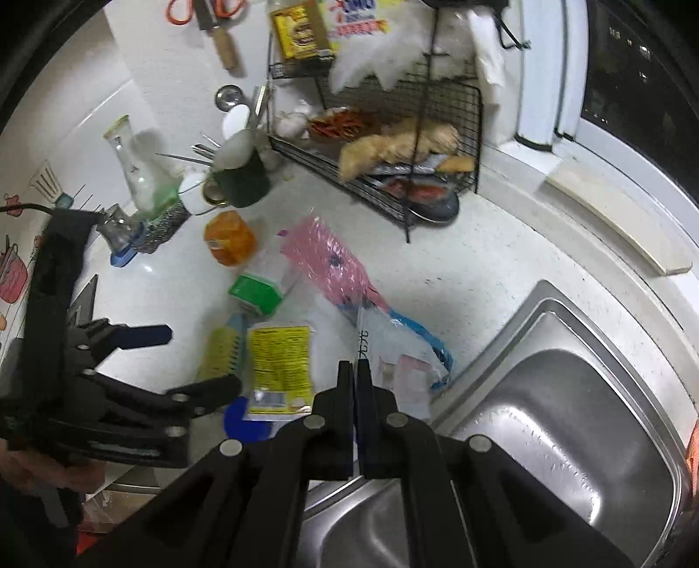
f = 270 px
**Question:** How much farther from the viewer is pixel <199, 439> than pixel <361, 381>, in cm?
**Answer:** 11.0

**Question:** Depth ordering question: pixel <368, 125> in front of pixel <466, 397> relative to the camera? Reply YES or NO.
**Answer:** NO

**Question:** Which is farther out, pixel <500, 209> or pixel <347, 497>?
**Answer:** pixel <500, 209>

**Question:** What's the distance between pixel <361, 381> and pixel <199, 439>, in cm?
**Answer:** 22.4

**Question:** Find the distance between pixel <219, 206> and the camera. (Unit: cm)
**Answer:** 42.2

